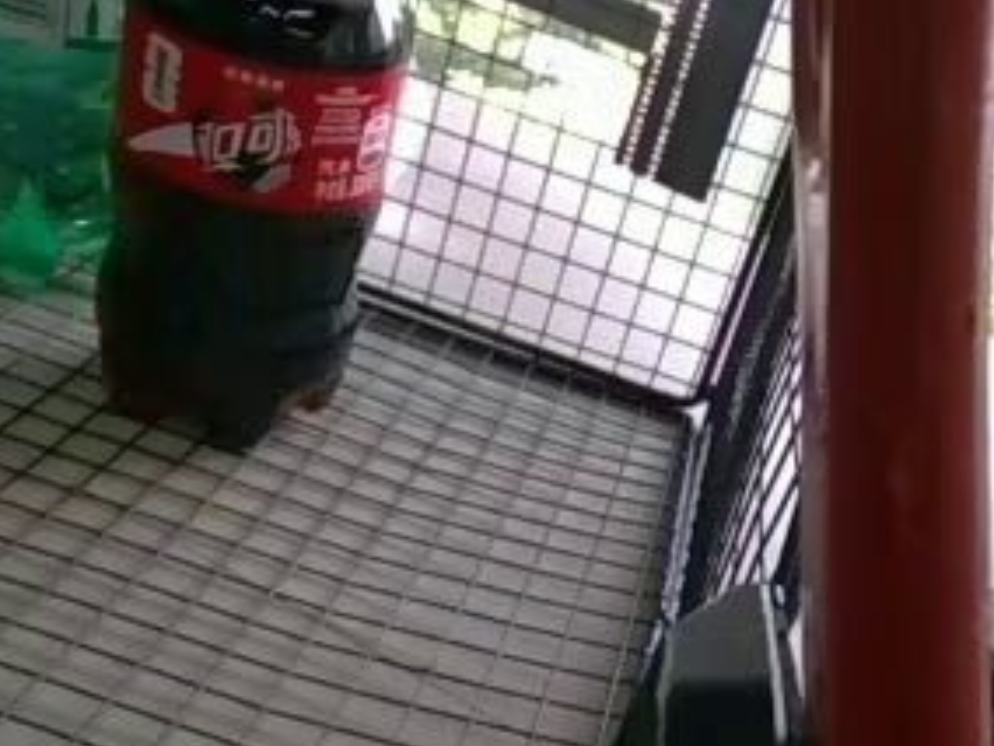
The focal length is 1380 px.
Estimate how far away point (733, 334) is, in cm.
39.4
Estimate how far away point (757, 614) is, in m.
0.082
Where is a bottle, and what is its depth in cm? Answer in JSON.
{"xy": [271, 36], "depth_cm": 25.9}
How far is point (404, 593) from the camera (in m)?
0.291
